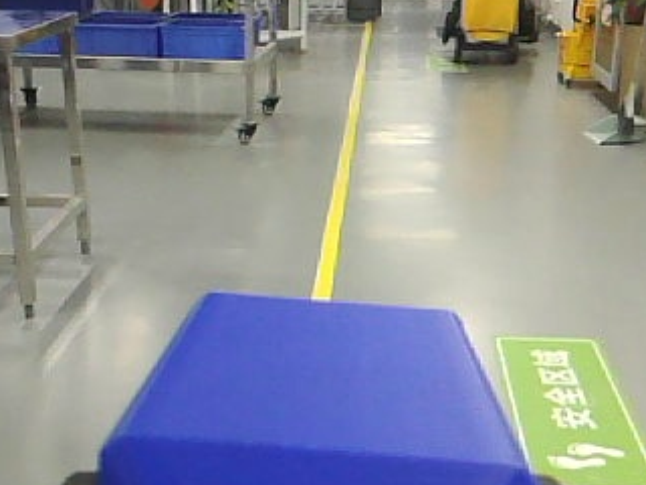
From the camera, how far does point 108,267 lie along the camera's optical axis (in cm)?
321.8

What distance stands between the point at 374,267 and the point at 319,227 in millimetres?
474

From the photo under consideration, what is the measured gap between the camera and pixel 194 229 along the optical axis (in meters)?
3.62

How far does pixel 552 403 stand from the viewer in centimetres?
235.7

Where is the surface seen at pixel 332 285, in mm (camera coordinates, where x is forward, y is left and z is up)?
(3075, -29, -135)

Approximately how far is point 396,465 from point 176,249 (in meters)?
3.32

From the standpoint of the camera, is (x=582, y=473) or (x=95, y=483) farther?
(x=582, y=473)

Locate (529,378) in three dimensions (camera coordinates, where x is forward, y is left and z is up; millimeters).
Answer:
(2486, -516, -341)

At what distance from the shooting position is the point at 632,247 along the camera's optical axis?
3482 mm

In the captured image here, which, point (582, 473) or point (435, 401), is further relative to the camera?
point (582, 473)

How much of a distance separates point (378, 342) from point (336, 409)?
0.02 meters

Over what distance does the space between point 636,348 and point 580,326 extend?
0.18m

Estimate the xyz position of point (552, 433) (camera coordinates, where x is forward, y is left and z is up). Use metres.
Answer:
(2.219, -0.510, -0.426)

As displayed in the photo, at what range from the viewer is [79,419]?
7.384ft

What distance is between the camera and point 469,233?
142.17 inches

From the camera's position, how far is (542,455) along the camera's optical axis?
2.12m

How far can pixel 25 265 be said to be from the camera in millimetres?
2772

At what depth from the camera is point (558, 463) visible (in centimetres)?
209.0

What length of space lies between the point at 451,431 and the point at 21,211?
2741 millimetres

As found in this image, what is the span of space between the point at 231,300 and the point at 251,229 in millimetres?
3451
